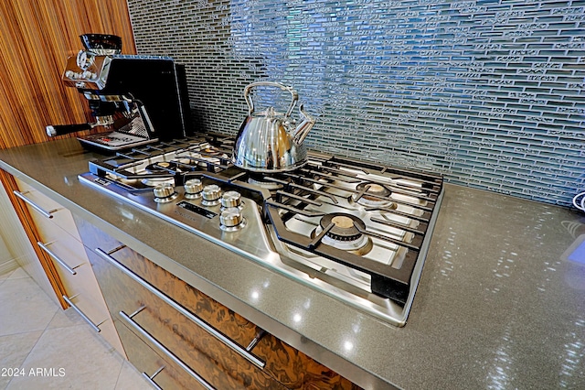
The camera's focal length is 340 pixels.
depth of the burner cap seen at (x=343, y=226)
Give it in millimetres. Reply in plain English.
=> Maybe 623 millimetres.
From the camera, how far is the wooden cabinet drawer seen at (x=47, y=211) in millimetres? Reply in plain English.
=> Depth: 981 millimetres.
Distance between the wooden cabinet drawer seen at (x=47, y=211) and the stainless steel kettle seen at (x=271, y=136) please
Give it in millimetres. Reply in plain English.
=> About 705 millimetres.
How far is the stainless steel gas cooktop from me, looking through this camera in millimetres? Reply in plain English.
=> It's 706 millimetres away.
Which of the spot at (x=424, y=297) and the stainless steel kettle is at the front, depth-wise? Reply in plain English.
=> The spot at (x=424, y=297), I think.
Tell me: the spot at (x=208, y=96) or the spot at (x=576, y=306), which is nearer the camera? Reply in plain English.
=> The spot at (x=576, y=306) sits closer.
